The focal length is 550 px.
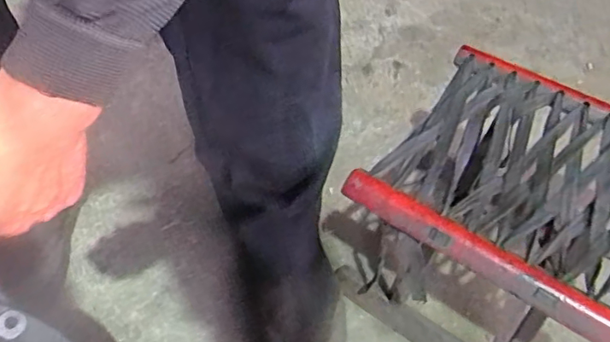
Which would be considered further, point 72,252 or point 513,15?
point 513,15

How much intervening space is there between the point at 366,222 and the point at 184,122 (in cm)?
36.0

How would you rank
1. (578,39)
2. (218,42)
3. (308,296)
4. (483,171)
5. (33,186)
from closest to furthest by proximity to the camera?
1. (33,186)
2. (218,42)
3. (483,171)
4. (308,296)
5. (578,39)

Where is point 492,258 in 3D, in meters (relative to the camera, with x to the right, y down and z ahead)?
(0.165, 0.077, 0.489)

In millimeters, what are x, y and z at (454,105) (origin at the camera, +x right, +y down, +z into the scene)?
(171, -76, 626)

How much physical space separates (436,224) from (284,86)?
18.6cm

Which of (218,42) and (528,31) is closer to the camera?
(218,42)

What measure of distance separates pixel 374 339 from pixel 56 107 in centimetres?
50.1

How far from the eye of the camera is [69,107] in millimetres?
311

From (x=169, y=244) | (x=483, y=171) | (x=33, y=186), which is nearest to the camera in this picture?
(x=33, y=186)

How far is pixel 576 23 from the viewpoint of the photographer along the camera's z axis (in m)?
1.13

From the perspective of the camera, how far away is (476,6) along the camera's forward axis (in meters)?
1.15

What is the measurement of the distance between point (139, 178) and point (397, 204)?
47.7 cm

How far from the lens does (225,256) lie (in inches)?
29.77

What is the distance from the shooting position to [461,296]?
722mm

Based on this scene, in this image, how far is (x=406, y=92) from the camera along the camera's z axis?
3.187 feet

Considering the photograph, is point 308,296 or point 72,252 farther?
point 72,252

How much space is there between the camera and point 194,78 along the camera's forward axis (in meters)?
0.54

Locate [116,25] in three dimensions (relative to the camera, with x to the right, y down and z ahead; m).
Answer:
(-0.103, -0.079, 0.291)

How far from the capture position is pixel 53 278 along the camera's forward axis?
0.72 metres

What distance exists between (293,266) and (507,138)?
28.2 cm

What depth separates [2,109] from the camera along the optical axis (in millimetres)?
302

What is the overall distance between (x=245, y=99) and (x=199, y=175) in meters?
0.35
